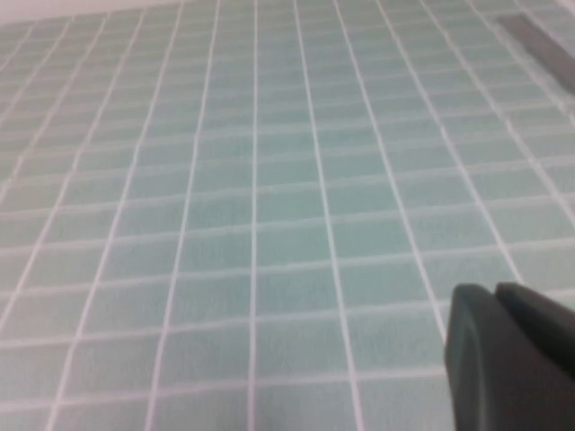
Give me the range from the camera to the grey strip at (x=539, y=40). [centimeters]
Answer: 55.7 centimeters
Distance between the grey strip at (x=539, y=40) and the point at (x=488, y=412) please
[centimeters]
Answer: 58.6 centimeters
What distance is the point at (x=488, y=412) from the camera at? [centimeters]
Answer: 6.3 centimeters
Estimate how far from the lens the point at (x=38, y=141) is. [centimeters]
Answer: 50.8 centimeters
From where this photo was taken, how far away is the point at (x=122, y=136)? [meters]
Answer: 0.499 meters
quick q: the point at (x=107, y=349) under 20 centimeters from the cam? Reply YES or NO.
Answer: NO
